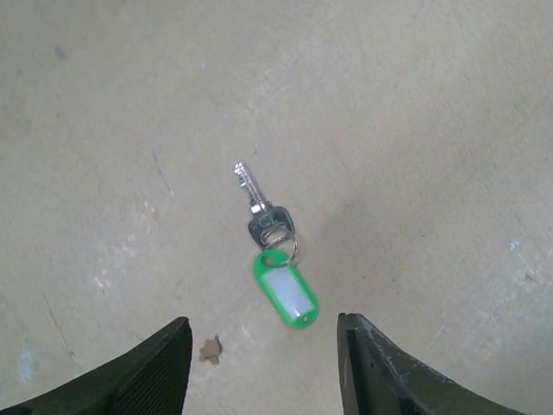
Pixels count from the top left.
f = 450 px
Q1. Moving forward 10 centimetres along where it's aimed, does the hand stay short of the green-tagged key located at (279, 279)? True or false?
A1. false

